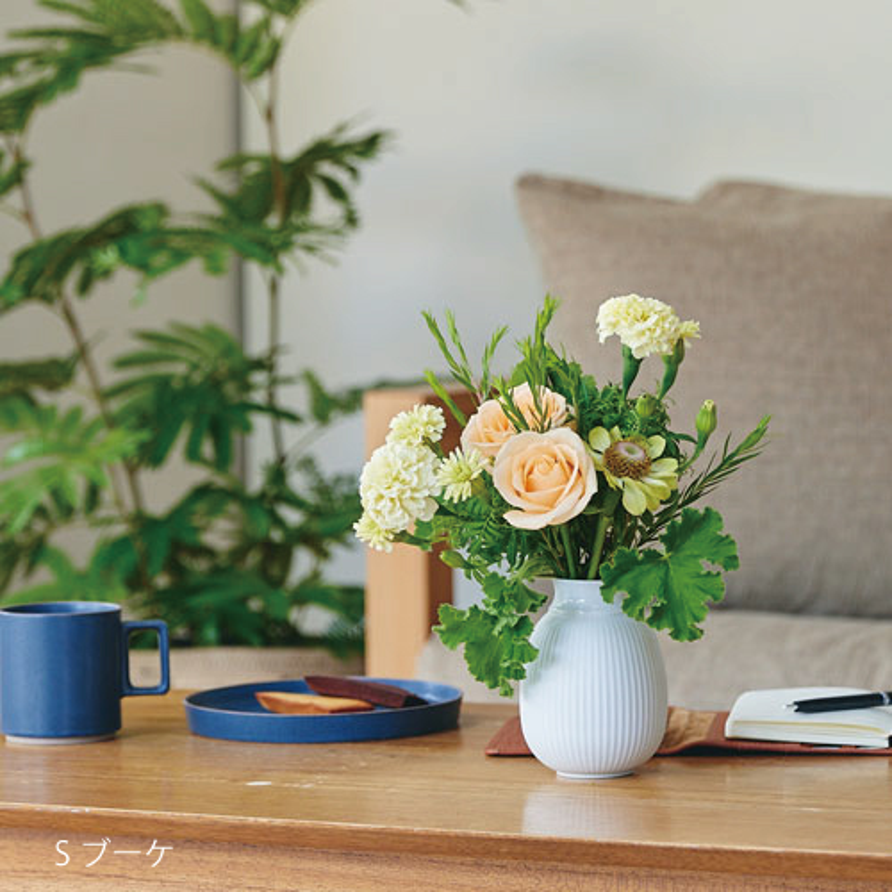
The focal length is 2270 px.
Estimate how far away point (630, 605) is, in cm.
142.7
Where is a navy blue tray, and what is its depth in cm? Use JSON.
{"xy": [318, 728], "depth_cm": 161.4}
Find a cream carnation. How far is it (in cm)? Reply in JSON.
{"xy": [643, 325], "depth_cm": 143.0}
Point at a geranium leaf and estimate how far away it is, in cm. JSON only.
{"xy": [675, 575], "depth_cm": 142.5}
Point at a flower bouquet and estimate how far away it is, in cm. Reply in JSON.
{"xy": [559, 487], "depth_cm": 141.2}
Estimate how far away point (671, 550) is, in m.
1.45
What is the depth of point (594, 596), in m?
1.46
